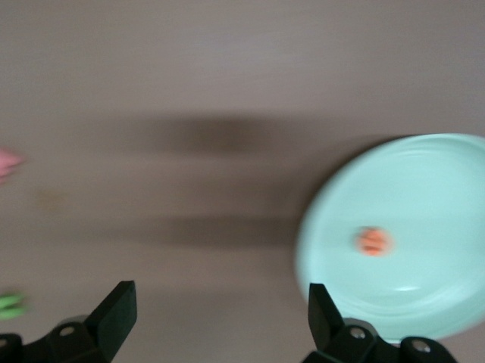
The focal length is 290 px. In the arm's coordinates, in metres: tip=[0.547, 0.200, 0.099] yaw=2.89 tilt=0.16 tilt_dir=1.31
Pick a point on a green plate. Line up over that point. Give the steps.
Green plate: at (425, 203)
Spot straight below the gripper: (231, 218)
Offset right in the image ≈ 0.170 m
Offset up in the image ≈ 0.014 m
Image right, in the arm's axes = (cos(yaw), sin(yaw)) = (cos(2.89), sin(2.89)) = (-0.969, 0.249)
Image up, in the arm's axes = (-sin(yaw), cos(yaw)) = (-0.249, -0.969)
Move = offset right × image right + offset up × image up = 0.170 × (-0.969, 0.249) + 0.014 × (-0.249, -0.969) = (-0.168, 0.029) m
New position = tip + move = (0.547, 0.200) + (-0.168, 0.029) = (0.379, 0.229) m
Length of the move = √((-0.168)² + 0.029²) = 0.170 m
Lined up to begin with (within 0.02 m)? 0.170 ≥ 0.02, so no
